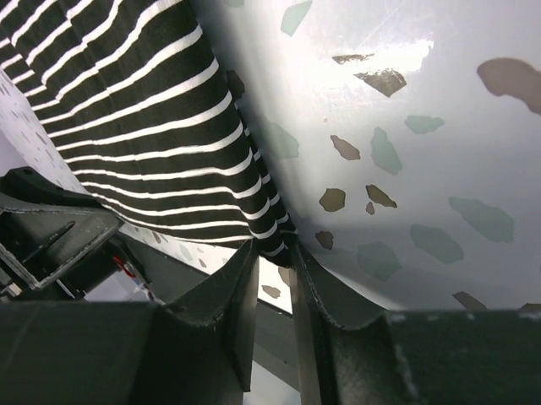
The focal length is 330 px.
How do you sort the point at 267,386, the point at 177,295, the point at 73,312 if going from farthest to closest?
the point at 177,295 > the point at 267,386 > the point at 73,312

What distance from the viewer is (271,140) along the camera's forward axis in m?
0.12

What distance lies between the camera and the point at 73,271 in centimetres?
43.2

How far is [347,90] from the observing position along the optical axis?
0.09 m

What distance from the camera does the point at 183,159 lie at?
5.24 inches

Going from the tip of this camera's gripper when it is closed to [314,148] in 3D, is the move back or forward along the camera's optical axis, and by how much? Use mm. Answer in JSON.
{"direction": "back", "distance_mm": 44}

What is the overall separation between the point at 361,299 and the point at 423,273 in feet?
0.12

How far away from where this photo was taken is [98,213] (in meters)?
0.26

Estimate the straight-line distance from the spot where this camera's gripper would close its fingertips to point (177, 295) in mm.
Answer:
280

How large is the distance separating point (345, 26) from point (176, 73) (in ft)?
0.18

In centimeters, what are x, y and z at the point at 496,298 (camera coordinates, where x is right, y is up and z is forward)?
(6.3, -2.6, 9.4)

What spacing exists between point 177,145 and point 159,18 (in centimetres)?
4.6

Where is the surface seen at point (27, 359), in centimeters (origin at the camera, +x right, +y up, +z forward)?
(-2.3, -1.4, 3.0)

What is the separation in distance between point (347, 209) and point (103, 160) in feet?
0.47

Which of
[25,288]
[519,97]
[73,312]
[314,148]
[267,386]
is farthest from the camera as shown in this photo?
[267,386]

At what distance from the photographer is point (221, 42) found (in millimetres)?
103

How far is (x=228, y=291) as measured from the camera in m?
0.09

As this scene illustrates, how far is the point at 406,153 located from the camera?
8.5 centimetres

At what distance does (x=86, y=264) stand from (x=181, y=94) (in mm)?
417

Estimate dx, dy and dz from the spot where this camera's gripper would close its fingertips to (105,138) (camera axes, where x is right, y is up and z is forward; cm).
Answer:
(-8.5, 5.3, 1.7)

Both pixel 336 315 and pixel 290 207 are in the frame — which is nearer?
pixel 336 315

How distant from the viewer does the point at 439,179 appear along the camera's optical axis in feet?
0.27

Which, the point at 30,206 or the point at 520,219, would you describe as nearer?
the point at 520,219

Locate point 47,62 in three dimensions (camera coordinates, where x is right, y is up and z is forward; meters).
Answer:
(-0.109, 0.069, 0.156)

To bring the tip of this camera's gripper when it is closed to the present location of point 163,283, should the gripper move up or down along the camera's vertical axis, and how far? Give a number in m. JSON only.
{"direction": "down", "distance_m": 0.072}

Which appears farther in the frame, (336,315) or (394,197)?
(394,197)

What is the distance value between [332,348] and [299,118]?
0.07 meters
